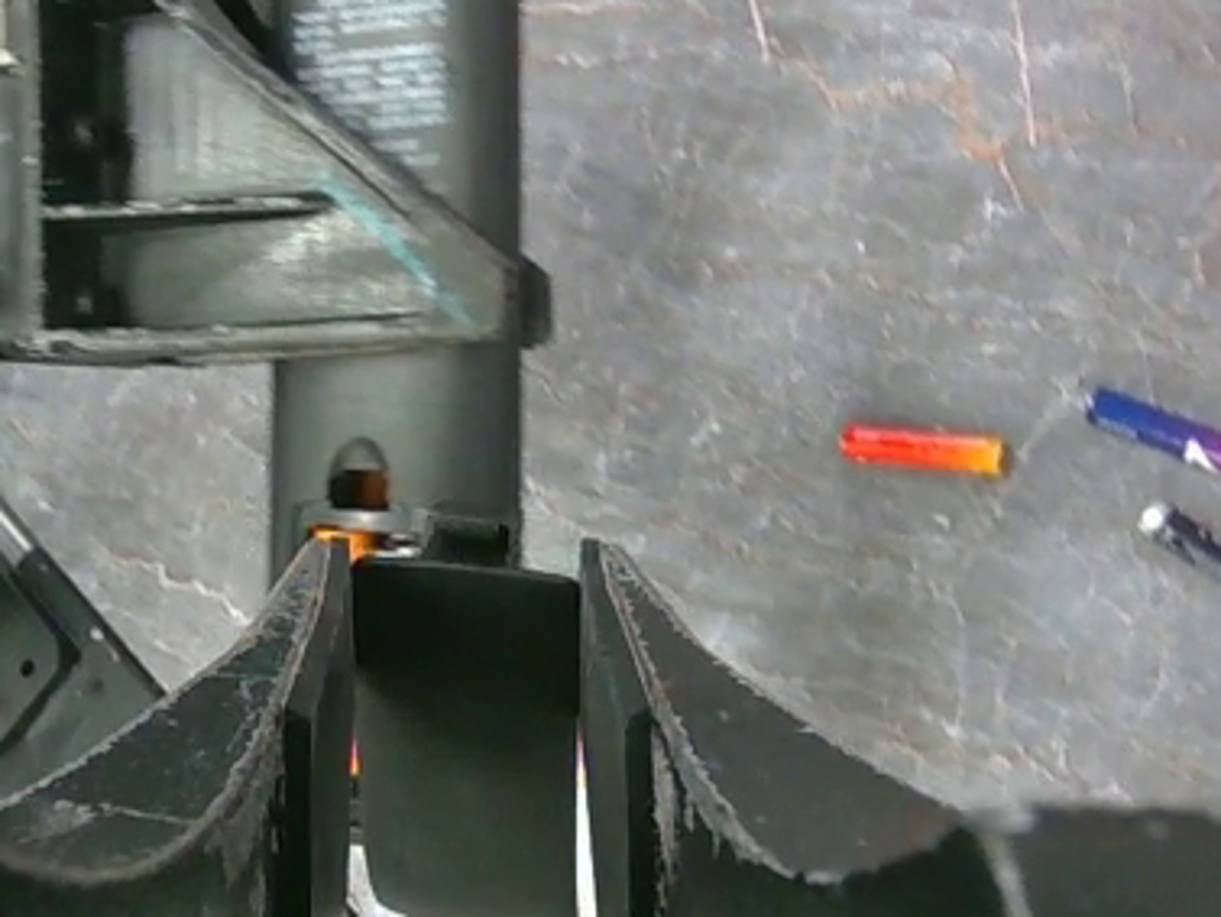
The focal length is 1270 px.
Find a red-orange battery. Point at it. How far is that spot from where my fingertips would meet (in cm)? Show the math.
Where the fingertips would meet: at (467, 575), depth: about 14.9 cm
Red-orange battery: at (885, 448), depth: about 35.3 cm
Forward = object depth - fingertip depth = 35.3 - 14.9 = 20.4 cm
Right of the fingertips: about 11.4 cm
Down from the fingertips: about -1.0 cm
Straight-line distance = sqrt(forward^2 + right^2 + down^2) = sqrt(20.4^2 + 11.4^2 + (-1.0)^2) = 23.4 cm
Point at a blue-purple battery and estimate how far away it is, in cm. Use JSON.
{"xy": [1122, 416], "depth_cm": 33.1}
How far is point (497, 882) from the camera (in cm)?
15.2
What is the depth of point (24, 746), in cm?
44.0
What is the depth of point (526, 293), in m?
0.209
